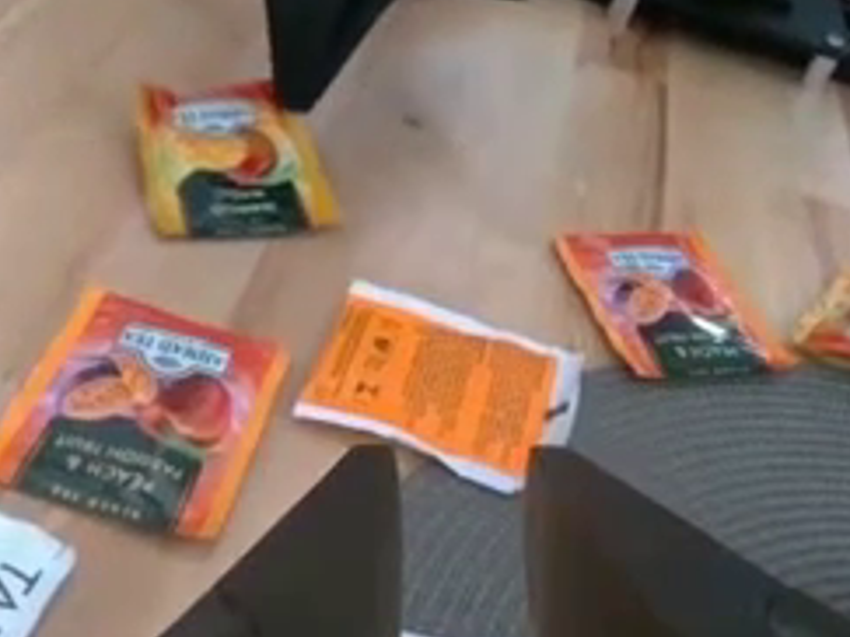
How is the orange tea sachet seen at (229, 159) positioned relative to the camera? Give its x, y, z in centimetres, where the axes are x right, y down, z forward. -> -4.8, -5.0, 40.0
